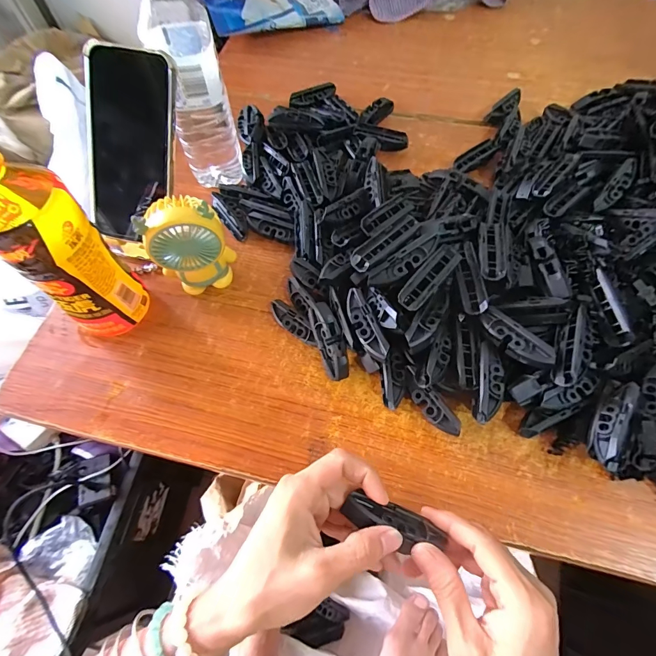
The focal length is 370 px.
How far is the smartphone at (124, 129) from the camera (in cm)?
35.6
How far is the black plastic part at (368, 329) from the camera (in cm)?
32.9
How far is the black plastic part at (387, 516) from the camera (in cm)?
23.9
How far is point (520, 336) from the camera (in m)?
0.31
